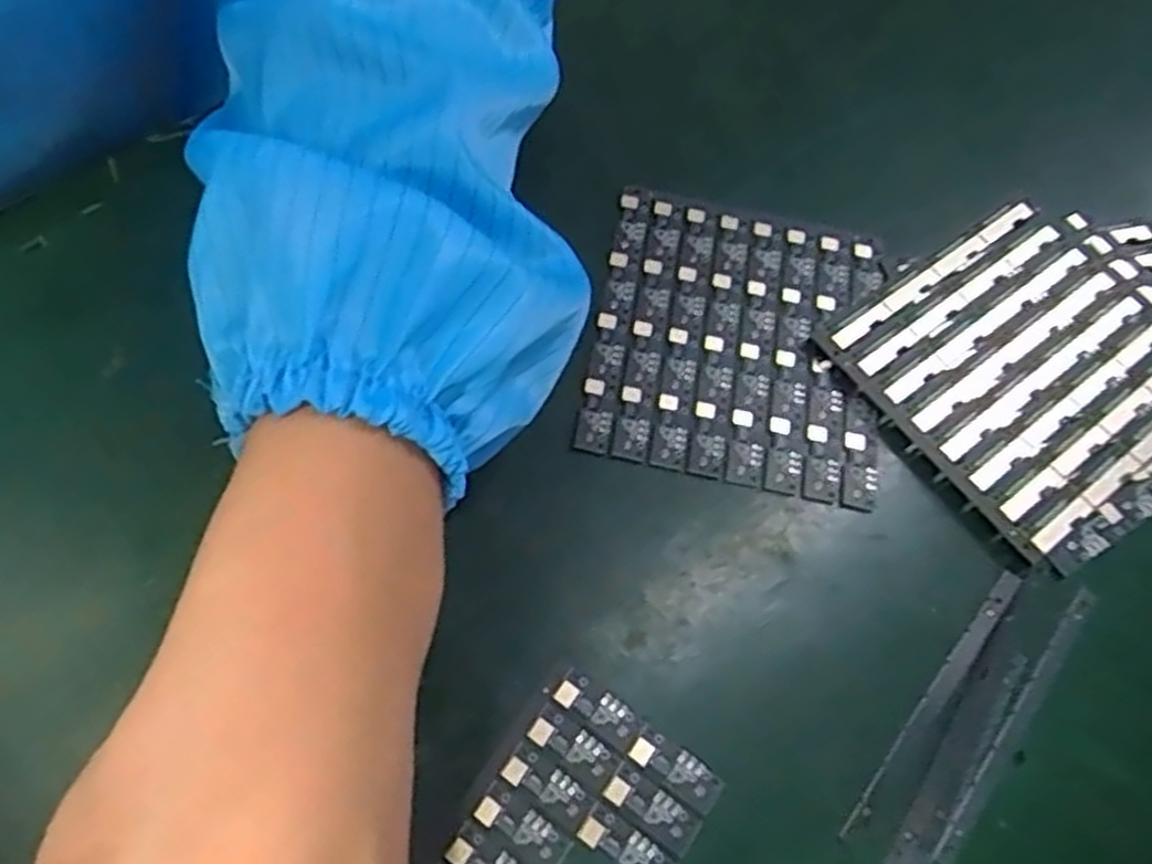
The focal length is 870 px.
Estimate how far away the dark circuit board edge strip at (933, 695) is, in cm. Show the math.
Opposite edges: (1014, 573), (851, 835)
True size ≈ 8.8 cm
Apparent size = √((1014 − 851)² + (835 − 573)²) = 309 px
Distance = focal length × true size / apparent size = 870 × 8.8 / 309 = 24.8 cm
